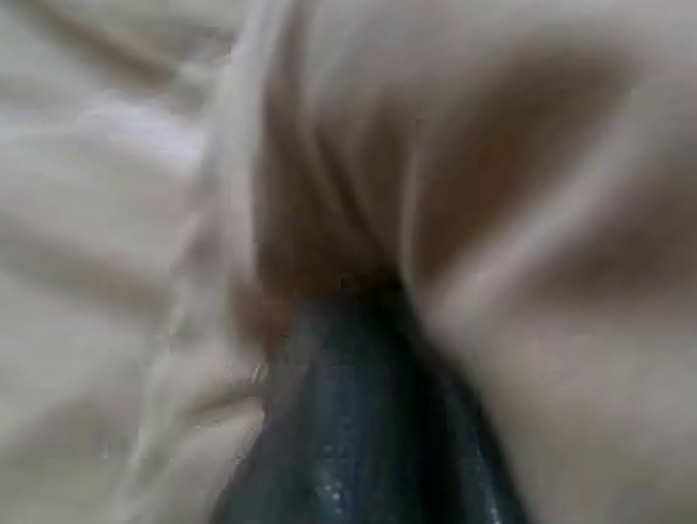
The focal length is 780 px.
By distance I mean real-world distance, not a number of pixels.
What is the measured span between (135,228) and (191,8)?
0.200 feet

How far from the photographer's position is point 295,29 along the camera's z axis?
8.0 cm

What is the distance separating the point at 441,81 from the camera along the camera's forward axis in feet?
0.200

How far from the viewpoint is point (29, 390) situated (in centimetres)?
15.2

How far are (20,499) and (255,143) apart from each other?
0.298 ft

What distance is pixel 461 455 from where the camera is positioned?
0.202 ft

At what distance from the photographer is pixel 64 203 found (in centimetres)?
17.3

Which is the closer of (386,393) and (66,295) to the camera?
(386,393)

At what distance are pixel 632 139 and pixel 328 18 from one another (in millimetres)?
33

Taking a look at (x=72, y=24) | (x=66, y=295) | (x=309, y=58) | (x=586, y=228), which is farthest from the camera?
(x=72, y=24)

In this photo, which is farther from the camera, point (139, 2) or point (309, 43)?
point (139, 2)

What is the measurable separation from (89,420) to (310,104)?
0.098 meters

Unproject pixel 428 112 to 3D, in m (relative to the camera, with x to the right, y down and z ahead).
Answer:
(0.006, -0.012, 0.062)

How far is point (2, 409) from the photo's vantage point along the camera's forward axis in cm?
15.0

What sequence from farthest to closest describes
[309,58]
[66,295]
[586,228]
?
[66,295] → [309,58] → [586,228]

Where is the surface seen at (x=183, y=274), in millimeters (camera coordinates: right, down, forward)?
(-35, 3, 162)

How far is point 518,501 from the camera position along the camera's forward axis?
0.189ft

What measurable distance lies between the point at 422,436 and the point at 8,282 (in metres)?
0.128

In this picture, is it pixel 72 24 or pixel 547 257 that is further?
pixel 72 24

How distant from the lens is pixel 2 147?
0.593 ft

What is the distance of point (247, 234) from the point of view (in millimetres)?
100

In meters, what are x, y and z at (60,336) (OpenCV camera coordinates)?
(-0.059, 0.015, 0.158)
